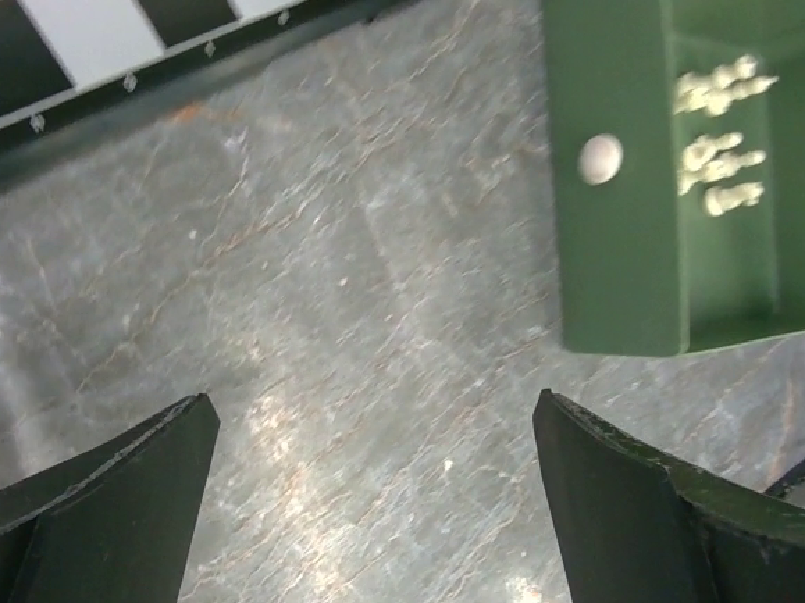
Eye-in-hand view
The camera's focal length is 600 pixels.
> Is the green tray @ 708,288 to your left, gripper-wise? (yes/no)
No
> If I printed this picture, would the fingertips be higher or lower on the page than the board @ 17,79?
Lower
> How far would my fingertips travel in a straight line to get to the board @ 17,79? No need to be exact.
Around 15 cm
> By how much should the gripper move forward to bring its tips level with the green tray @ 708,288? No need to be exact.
Around 18 cm
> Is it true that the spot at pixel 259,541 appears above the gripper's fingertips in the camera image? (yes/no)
No
